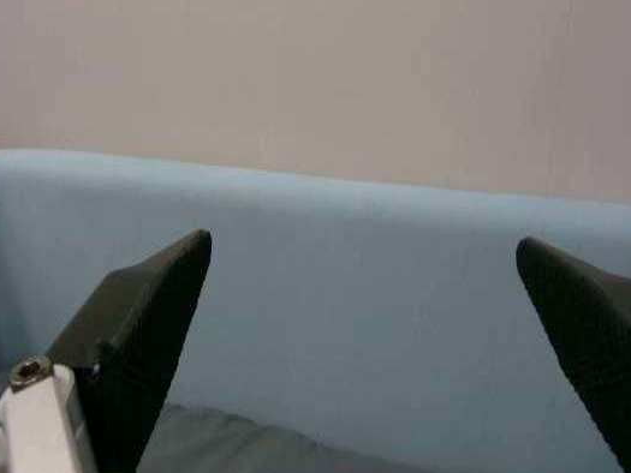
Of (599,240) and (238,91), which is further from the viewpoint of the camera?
(238,91)

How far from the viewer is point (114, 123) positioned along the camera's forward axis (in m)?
0.867

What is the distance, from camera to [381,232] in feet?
2.142

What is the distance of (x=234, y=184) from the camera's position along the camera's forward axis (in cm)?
72.7

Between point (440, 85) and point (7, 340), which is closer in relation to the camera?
point (440, 85)

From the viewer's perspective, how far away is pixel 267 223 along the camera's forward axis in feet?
2.340

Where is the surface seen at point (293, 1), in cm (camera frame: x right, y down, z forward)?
(-3.8, -31.7, 70.9)

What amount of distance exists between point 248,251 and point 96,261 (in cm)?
35.8

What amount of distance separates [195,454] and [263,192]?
14.04 inches

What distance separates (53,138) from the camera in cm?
92.4

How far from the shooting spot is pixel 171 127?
2.714ft

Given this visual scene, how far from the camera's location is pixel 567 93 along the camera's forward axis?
0.617 metres

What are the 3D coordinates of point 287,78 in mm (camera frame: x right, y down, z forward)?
(-51, -222, 739)

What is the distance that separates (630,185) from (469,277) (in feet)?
0.943

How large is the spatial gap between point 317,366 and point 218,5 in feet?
1.791

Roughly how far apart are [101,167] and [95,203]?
0.190 ft

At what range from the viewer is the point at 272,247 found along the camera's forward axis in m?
0.719

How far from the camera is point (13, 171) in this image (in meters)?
0.852

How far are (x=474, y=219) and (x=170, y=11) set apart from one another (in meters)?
0.641

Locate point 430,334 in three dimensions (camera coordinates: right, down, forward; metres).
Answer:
(0.200, 0.127, 0.662)
